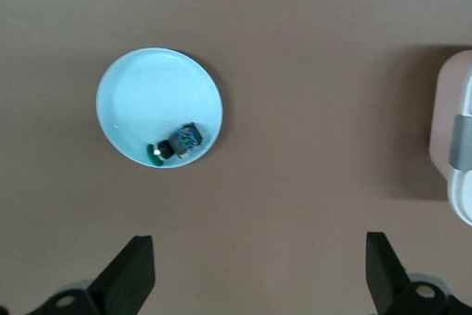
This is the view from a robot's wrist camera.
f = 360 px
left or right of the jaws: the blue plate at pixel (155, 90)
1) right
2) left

2

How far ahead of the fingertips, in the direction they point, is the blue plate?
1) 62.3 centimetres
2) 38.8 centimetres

2

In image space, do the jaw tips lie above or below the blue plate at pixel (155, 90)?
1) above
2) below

2

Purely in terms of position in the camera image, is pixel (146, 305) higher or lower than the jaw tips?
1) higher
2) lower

2

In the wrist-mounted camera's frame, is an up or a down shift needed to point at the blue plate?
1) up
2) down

1

